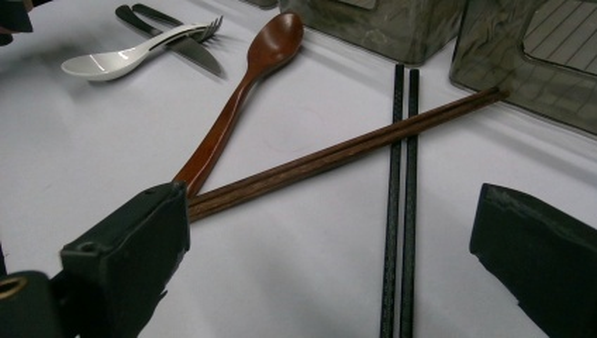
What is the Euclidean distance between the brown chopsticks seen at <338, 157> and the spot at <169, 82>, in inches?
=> roughly 6.6 inches
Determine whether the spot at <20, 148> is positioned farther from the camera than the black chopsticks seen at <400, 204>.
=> yes
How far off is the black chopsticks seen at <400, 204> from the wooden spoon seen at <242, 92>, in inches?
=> roughly 4.9 inches
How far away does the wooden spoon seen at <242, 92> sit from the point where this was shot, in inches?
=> roughly 8.1 inches
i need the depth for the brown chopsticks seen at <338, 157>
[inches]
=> roughly 6.4 inches
